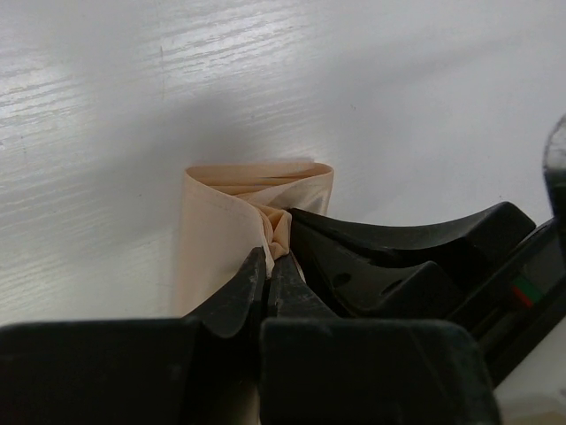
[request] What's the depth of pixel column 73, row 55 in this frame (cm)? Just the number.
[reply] 13.9
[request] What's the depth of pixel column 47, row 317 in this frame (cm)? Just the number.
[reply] 16.9
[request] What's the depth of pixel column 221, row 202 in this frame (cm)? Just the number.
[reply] 15.9
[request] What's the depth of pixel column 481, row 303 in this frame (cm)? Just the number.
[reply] 8.4
